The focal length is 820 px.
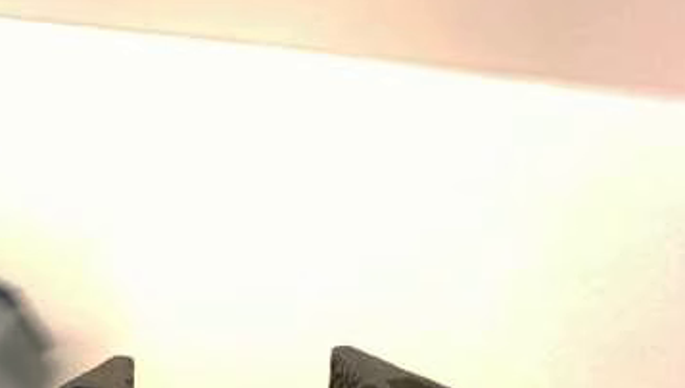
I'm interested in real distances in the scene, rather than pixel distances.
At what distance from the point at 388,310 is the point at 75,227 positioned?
8.61 inches

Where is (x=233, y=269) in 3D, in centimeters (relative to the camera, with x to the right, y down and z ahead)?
(-7.2, 5.0, 53.2)

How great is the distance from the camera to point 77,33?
0.647m

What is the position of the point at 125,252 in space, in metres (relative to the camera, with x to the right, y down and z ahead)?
(-0.147, 0.039, 0.537)

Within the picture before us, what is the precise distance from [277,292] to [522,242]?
0.519 ft

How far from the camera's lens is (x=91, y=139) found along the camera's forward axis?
1.931ft

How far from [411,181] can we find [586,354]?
0.154m

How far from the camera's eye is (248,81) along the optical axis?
617 millimetres

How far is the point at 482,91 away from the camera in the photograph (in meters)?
0.613

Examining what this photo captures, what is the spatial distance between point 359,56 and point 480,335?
0.758 feet

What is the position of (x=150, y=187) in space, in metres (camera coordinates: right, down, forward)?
(-0.136, -0.005, 0.566)

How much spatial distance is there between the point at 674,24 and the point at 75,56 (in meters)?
0.421

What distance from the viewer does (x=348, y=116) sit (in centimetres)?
60.1

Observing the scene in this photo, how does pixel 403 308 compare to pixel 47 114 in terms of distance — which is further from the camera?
pixel 47 114

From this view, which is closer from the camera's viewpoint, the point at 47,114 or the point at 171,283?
the point at 171,283

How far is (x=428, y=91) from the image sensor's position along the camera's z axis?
61.3cm

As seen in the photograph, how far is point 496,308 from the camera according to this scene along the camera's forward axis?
521 millimetres

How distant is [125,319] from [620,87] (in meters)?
0.373

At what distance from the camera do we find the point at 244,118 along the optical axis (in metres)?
0.600

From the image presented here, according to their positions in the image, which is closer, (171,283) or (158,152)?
(171,283)

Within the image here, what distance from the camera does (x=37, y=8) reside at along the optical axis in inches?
25.37
